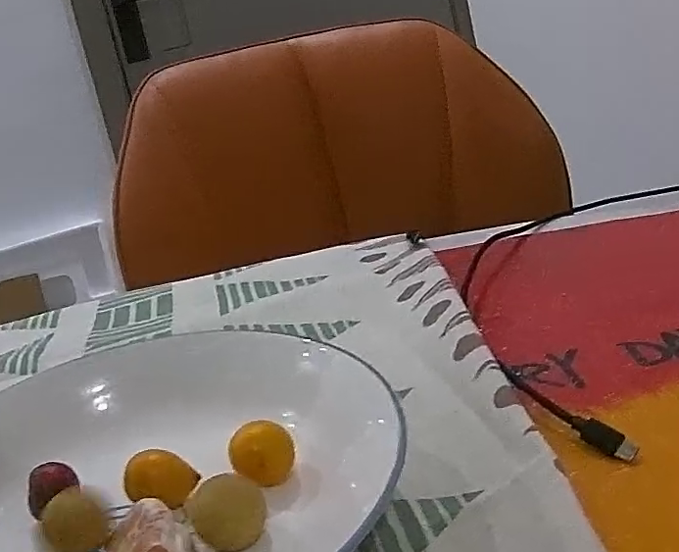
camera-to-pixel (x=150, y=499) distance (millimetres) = 240
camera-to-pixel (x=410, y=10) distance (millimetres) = 1657
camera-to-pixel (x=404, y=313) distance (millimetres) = 391
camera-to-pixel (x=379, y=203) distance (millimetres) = 801
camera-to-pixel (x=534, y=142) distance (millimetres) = 751
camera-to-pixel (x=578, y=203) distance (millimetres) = 1384
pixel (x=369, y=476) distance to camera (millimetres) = 222
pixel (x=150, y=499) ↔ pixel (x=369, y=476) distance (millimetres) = 79
